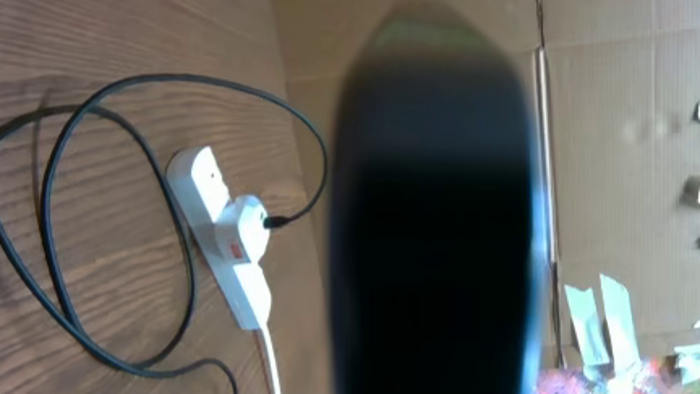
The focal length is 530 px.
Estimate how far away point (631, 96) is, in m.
0.913
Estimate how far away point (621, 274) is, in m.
1.015
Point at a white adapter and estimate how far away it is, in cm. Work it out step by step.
Pixel: (227, 221)
Edges: (202, 249), (264, 217)
Size in the image = sqrt((264 - 202)**2 + (249 - 217)**2) = 70 px
Real size ~ 6.5 cm
Distance from the camera = focal length * real size / size in the image = 530 * 6.5 / 70 = 49.2 cm
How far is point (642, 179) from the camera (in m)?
0.958
